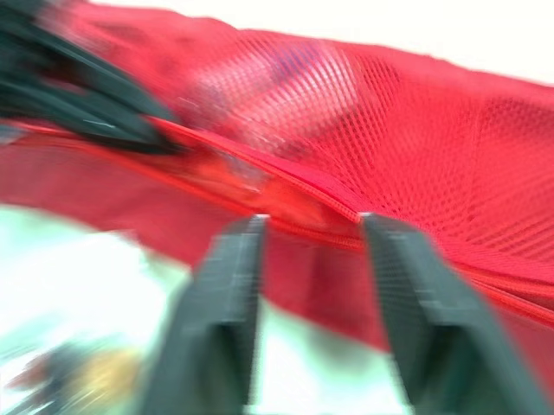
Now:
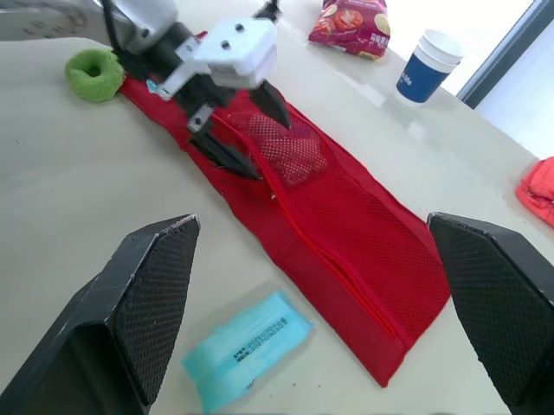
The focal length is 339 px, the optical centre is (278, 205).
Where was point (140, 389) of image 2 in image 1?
on the gripper
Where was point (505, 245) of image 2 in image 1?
on the gripper
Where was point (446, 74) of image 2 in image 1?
out of view
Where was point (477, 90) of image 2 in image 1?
out of view
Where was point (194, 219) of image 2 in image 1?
on the gripper
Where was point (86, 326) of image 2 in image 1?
on the gripper
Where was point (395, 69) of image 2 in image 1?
out of view
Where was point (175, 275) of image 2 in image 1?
on the gripper
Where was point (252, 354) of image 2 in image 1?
out of view
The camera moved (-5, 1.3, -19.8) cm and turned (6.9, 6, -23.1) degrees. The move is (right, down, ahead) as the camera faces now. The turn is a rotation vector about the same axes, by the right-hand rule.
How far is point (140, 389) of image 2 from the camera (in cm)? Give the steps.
Match in image 1: it moves with the camera, so can't triangulate
Depth ≈ 6.4 cm
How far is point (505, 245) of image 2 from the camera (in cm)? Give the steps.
Match in image 1: it moves with the camera, so can't triangulate
Depth ≈ 7.0 cm
